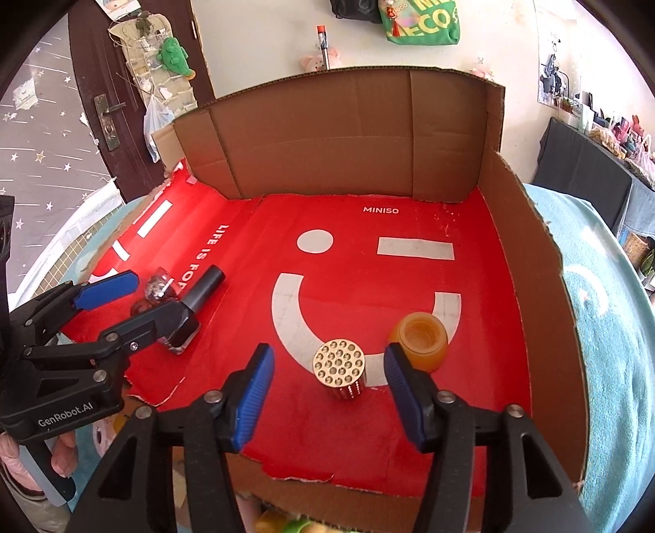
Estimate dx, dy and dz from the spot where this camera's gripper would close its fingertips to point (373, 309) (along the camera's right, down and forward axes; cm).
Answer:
(3.0, -2.0, 4.0)

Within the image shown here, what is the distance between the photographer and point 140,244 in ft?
0.74

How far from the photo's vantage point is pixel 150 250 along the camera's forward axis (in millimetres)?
229

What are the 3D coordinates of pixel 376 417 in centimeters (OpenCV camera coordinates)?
(2.7, 7.2, 12.2)

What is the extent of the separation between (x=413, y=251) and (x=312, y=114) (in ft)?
0.52

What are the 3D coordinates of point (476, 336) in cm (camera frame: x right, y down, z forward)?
(9.5, 3.3, 13.9)

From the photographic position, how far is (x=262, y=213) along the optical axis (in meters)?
0.26

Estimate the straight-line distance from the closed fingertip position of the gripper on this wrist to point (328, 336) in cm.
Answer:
3.1

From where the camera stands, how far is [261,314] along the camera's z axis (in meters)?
0.18

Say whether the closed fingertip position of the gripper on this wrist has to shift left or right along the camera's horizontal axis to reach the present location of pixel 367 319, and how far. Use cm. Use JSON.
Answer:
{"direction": "right", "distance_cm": 2.5}

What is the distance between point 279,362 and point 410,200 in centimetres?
20.1

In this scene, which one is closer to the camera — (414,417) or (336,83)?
(414,417)

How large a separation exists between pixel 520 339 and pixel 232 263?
0.23m

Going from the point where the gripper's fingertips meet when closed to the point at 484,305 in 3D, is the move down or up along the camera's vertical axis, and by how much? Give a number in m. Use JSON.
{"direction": "up", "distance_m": 0.022}

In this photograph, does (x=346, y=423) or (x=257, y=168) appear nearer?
(x=346, y=423)

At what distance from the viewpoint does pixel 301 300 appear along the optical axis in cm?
18.1

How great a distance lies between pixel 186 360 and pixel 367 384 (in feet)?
0.42

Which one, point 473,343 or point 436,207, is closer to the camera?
point 473,343

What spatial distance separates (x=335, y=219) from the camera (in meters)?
0.24

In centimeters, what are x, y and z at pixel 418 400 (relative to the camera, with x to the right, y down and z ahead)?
(3.1, 3.9, 7.5)

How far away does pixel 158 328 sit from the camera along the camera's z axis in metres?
0.14

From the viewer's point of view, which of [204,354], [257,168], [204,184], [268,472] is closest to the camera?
[268,472]

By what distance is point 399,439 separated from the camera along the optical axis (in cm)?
11.1

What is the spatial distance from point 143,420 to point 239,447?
34 mm

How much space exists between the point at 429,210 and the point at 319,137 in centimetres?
13.1

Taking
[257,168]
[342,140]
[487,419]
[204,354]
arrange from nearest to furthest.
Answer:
[487,419] → [204,354] → [342,140] → [257,168]

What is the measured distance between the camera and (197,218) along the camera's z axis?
0.27m
